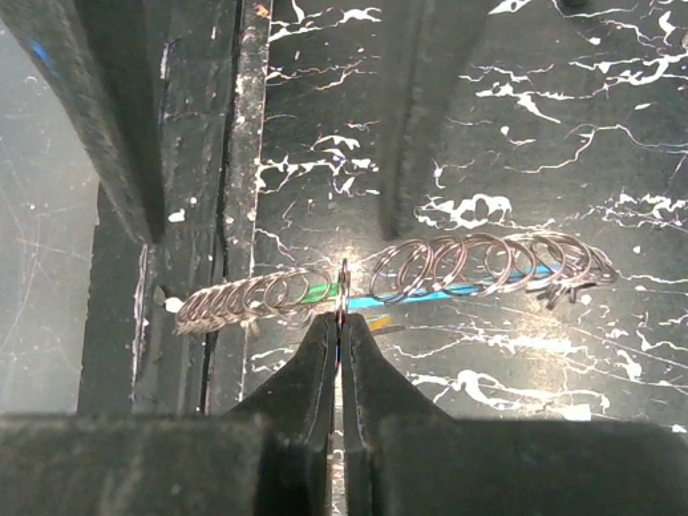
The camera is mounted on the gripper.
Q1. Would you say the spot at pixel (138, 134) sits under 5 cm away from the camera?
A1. No.

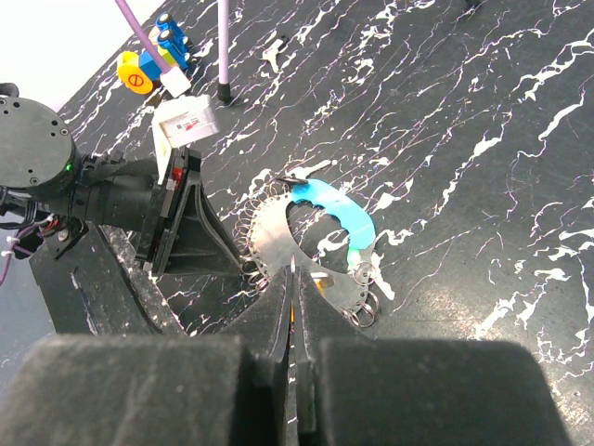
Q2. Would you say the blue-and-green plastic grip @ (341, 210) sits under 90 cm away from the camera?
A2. Yes.

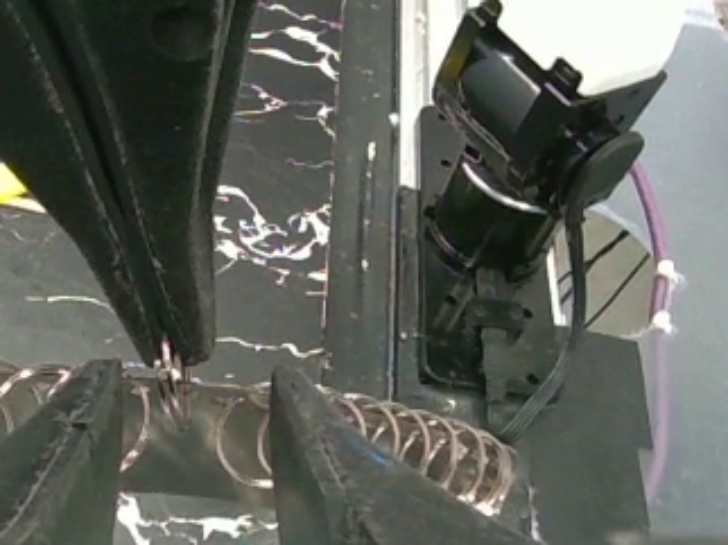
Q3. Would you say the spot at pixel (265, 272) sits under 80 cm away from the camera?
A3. Yes.

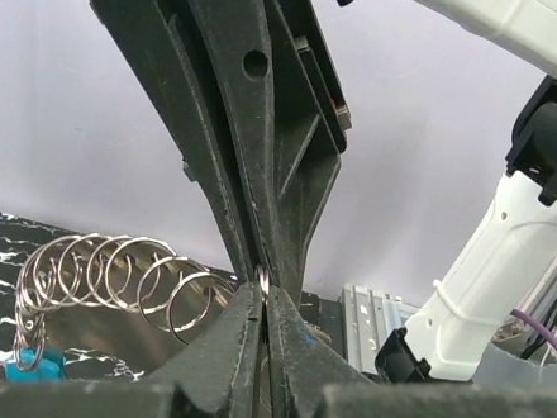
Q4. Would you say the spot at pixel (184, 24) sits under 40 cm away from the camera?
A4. Yes.

